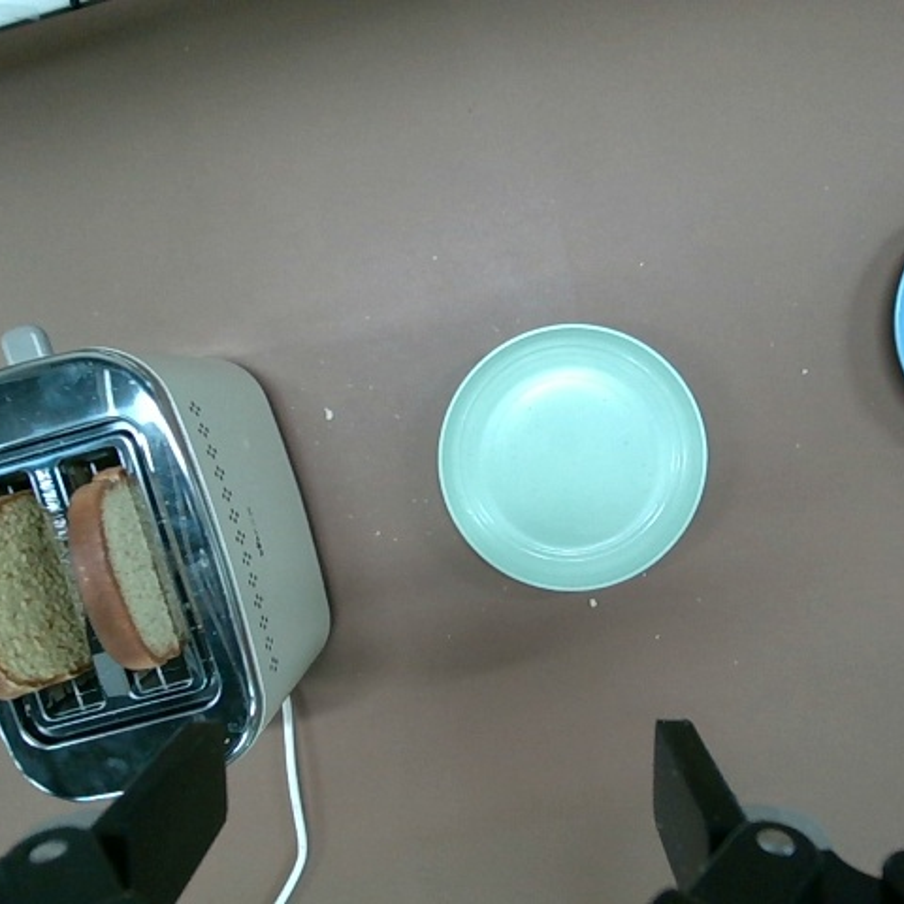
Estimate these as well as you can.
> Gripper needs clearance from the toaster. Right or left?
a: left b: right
b
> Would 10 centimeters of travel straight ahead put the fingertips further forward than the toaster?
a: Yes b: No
b
